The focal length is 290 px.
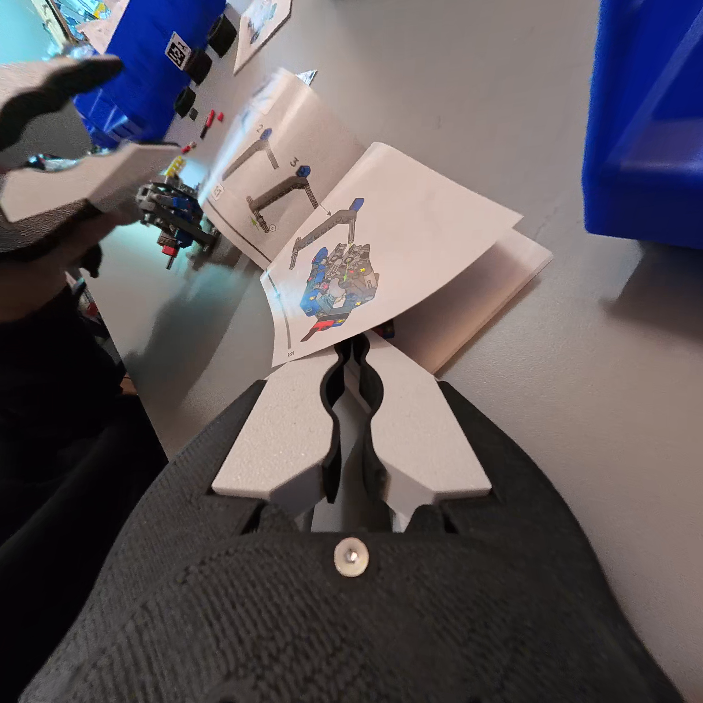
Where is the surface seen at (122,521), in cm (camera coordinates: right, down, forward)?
(-19.3, 14.4, 24.9)

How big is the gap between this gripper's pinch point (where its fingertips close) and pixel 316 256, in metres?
0.043

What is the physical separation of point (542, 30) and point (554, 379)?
0.178m

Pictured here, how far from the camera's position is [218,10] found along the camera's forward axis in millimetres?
518

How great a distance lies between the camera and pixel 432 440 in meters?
0.075

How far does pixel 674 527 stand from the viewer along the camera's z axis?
0.082 meters

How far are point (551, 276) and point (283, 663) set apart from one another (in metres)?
0.137

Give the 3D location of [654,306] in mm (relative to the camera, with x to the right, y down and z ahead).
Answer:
(99, -15, 97)

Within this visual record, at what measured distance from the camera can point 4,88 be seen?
166 millimetres

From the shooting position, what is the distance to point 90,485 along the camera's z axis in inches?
9.64

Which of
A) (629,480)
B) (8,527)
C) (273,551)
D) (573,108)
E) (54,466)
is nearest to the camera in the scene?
(273,551)

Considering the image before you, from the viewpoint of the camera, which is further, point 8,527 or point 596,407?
point 8,527

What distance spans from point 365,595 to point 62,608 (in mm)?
287

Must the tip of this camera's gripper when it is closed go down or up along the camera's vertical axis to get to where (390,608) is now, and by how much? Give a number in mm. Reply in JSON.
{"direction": "down", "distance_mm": 53}

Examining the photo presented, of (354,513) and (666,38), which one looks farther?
(354,513)

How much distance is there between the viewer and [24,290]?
0.720ft

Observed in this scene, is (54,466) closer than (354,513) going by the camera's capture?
No

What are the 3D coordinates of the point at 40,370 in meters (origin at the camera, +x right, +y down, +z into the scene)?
(-0.282, 0.017, 0.268)

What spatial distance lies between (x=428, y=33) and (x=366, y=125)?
6.8 centimetres

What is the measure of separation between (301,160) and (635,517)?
0.228 metres

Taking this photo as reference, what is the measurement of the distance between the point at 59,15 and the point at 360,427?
1557 mm

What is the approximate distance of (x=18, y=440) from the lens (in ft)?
0.849

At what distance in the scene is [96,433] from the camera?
29.9 centimetres

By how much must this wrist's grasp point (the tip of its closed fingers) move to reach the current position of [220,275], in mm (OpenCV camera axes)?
(-119, -55, 117)

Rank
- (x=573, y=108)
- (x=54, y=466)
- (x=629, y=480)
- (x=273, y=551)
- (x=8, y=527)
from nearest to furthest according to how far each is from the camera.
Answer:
(x=273, y=551) → (x=629, y=480) → (x=573, y=108) → (x=8, y=527) → (x=54, y=466)

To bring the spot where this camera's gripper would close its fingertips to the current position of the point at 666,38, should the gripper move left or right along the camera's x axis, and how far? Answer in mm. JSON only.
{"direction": "right", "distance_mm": 65}

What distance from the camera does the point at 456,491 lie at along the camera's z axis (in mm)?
64
